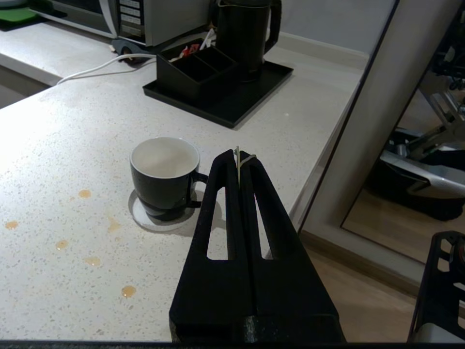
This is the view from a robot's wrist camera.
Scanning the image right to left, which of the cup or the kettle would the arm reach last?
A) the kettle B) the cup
B
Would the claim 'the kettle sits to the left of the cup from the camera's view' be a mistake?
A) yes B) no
A
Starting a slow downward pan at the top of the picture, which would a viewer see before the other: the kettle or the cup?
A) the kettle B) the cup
A
